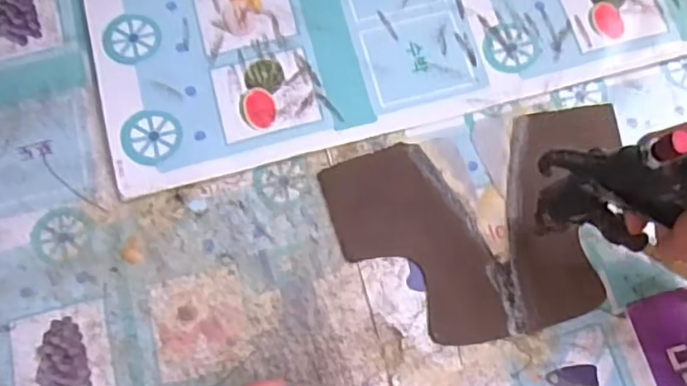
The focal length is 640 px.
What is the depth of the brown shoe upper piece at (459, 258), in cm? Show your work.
Edges: (327, 210), (619, 143)
Real size ≈ 19.6 cm
Size in the image = √((619 − 327)² + (210 − 143)²) = 300 px
Depth = focal length × real size / size in the image = 640 × 19.6 / 300 = 41.8 cm
